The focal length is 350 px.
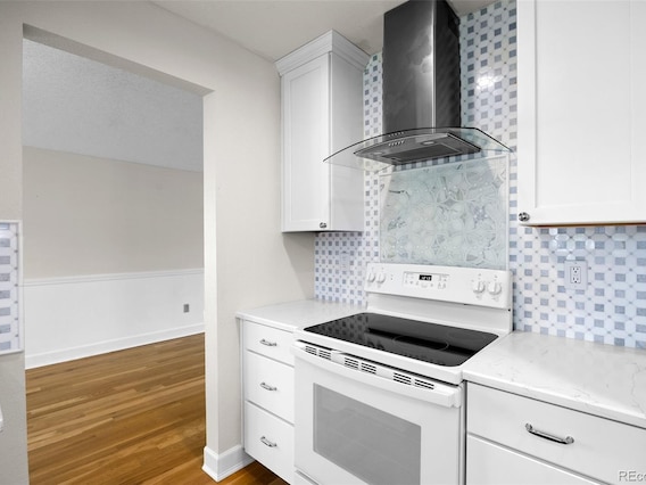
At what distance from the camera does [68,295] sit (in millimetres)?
3784

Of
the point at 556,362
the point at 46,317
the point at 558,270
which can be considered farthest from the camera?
the point at 46,317

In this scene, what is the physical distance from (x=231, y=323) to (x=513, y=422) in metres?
1.46

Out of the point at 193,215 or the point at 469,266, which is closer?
the point at 469,266

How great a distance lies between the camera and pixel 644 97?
41.9 inches

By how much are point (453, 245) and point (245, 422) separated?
1.52 m

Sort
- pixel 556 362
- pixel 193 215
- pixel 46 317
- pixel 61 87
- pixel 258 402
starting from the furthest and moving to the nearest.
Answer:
pixel 193 215, pixel 46 317, pixel 61 87, pixel 258 402, pixel 556 362

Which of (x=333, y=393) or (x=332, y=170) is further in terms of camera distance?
(x=332, y=170)

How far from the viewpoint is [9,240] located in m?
1.32

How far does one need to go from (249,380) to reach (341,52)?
76.2 inches

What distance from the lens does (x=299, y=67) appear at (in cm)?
214

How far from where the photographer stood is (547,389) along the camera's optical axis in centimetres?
98

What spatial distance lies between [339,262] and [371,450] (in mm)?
1188

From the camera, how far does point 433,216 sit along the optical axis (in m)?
1.88

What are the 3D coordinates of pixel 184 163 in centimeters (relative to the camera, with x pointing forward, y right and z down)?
(455, -177, -101)

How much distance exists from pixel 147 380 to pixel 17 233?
2.29 m

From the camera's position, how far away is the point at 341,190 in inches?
81.5

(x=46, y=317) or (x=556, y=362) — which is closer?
(x=556, y=362)

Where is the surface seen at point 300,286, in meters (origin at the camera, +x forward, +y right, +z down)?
(2.42, -0.15, 0.30)

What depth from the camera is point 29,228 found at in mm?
3580

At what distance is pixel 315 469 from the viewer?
1547mm

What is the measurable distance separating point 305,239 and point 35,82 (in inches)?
94.0

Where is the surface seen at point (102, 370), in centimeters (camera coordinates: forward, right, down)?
(345, -213, 124)
